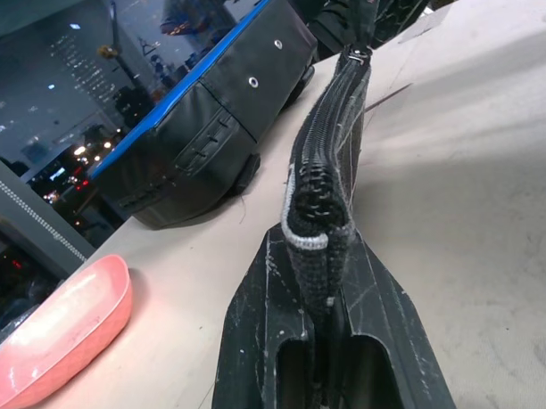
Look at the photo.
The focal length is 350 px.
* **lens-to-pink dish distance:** 36.3 cm
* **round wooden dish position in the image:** no round wooden dish in view
